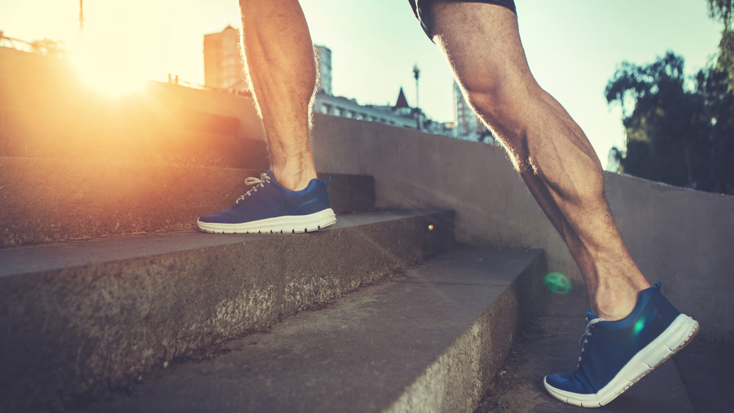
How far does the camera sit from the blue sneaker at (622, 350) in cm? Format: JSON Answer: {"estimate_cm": 91.3}
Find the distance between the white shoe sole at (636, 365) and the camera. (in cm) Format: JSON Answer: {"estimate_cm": 90.8}
